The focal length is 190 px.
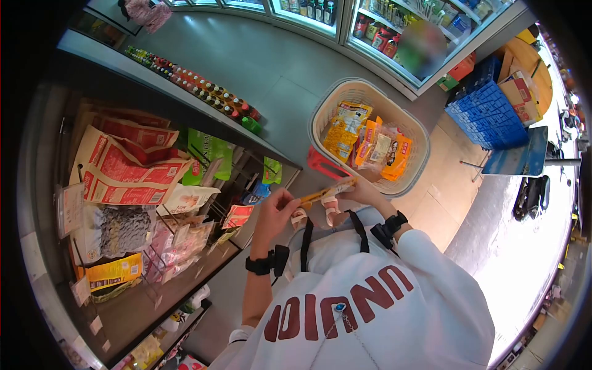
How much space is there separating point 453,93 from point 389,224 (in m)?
1.612

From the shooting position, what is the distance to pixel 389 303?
181 mm

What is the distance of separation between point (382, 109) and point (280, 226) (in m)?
0.586

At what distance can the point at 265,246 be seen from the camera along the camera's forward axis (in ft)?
1.179

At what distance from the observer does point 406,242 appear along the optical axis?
334 mm

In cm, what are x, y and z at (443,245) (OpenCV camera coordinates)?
(141.1, 53.5, 151.7)

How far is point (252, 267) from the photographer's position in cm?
34.7

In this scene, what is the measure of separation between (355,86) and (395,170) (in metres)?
0.353

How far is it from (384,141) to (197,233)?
2.345ft

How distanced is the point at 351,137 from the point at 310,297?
1.785 feet

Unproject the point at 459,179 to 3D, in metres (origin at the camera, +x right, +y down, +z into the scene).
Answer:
(1.490, -0.140, 1.395)

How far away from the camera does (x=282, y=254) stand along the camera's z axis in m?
0.403

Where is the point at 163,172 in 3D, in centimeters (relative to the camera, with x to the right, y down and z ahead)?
(-22.3, -3.3, 23.4)

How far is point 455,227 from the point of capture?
1475 mm

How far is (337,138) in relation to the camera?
2.216 ft

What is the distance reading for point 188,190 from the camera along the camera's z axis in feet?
1.433

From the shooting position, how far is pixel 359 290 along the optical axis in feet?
0.734
